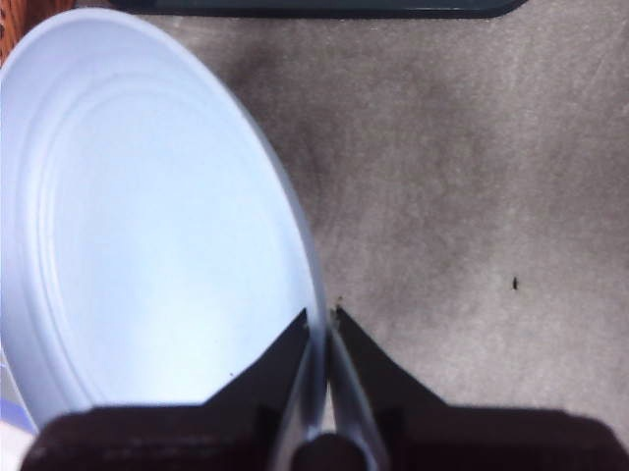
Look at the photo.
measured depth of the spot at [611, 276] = 19.3 cm
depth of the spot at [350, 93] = 23.9 cm
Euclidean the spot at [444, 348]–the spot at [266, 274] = 11.0 cm
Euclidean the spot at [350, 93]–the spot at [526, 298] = 13.6 cm
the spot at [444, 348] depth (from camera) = 21.8 cm
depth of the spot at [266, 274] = 15.5 cm
